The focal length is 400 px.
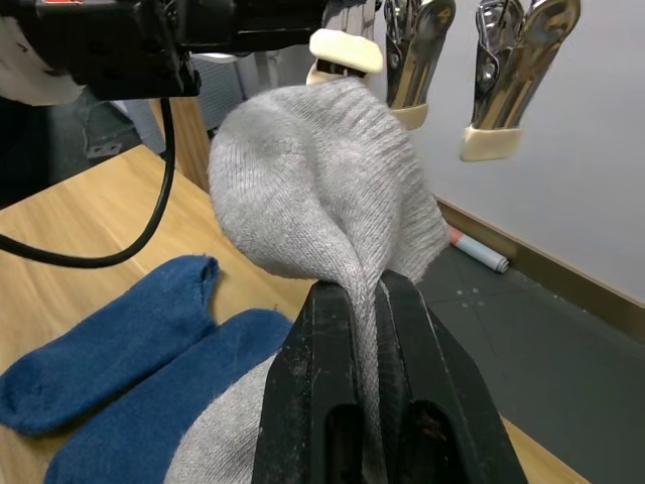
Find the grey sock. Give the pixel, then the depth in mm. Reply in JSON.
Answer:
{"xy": [323, 193], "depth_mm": 104}

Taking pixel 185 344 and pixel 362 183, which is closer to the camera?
pixel 362 183

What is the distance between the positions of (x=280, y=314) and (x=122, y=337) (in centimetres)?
12.2

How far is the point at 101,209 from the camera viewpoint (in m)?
0.42

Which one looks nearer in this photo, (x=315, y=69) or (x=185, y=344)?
(x=315, y=69)

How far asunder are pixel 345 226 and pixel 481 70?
0.08 m

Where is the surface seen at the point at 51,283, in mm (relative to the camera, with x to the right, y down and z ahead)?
(-246, 40, 351)

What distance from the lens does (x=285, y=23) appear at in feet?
0.49

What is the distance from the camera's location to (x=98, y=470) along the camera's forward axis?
234mm

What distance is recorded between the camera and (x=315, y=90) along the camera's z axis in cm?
11.8

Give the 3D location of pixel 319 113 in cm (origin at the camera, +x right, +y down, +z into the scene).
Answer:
(-0.1, -3.7, 11.6)

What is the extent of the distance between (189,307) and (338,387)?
0.902ft

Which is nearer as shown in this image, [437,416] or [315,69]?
[437,416]

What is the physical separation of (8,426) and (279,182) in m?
0.28

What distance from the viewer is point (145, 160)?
473 millimetres

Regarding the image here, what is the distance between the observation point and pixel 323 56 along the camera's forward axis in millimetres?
129

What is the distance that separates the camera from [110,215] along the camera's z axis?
40.7cm

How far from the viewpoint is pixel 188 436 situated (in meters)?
0.09
